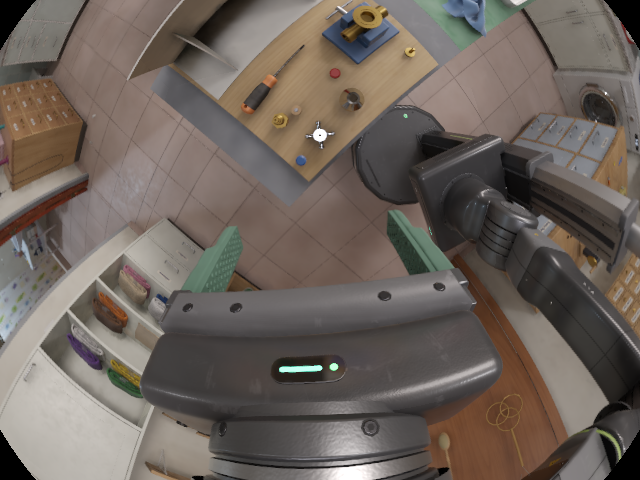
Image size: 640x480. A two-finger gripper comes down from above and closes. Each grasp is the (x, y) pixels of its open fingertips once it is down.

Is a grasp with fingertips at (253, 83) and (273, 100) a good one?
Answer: Yes

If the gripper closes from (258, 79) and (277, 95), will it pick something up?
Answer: Yes

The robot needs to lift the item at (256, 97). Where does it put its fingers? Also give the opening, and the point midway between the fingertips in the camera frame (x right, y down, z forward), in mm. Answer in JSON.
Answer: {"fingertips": [[257, 82], [274, 93]], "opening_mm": 49, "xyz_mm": [-119, -333, 404]}

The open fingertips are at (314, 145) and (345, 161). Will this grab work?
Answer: No

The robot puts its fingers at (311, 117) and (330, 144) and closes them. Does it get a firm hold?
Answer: Yes

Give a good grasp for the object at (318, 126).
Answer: [[307, 128], [335, 141]]

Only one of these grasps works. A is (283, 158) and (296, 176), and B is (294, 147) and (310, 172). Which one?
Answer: B

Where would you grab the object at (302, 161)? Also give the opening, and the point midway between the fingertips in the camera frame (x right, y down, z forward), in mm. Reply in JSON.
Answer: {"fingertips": [[292, 153], [309, 167]], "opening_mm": 52, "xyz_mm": [-44, -182, 492]}

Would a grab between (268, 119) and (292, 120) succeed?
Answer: Yes

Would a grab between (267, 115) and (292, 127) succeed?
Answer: Yes

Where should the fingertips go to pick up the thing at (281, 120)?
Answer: [[276, 109], [283, 131]]

